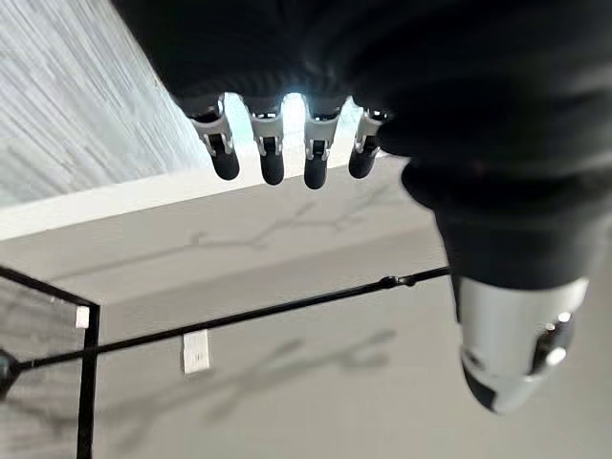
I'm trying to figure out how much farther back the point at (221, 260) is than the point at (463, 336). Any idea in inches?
36.9 inches
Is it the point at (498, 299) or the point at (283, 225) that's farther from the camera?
the point at (283, 225)
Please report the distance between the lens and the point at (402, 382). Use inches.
37.6 inches
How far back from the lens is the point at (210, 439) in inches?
36.2 inches
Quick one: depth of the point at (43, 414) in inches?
31.8 inches
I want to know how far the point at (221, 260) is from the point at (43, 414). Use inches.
24.5 inches
